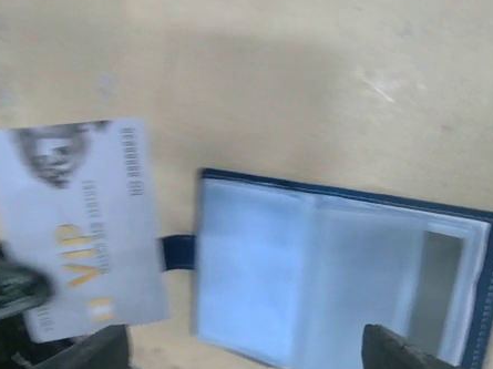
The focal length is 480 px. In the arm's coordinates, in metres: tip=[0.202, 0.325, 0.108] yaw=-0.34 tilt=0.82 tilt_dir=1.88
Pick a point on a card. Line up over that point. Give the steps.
Card: pixel (67, 171)
Where the gripper would land: (357, 277)
Offset right in the image ≈ -0.066 m
Offset up in the image ≈ 0.051 m
Image right, in the arm's axes = (cos(yaw), sin(yaw)) = (cos(-0.34), sin(-0.34)) = (0.943, -0.333)
Image up, in the arm's axes = (-sin(yaw), cos(yaw)) = (0.333, 0.943)
Move = offset right * image right + offset up * image up = -0.066 * (0.943, -0.333) + 0.051 * (0.333, 0.943) = (-0.045, 0.070) m
Target = tip + move = (0.202, 0.325) + (-0.045, 0.070) = (0.157, 0.395) m
Length of the move = sqrt((-0.045)^2 + 0.070^2) = 0.083 m
Lined up already (within 0.02 m)? 0.083 >= 0.02, so no
